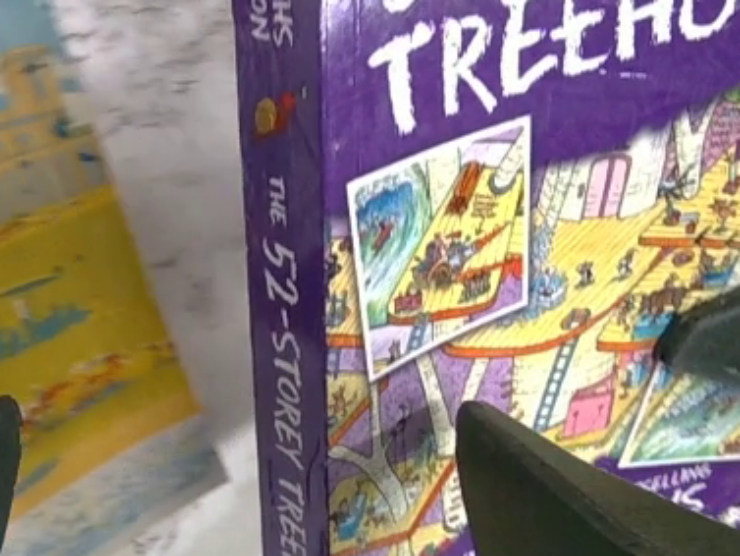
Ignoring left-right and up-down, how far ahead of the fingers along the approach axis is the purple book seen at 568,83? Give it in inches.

1.3 inches

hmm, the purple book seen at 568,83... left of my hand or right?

right

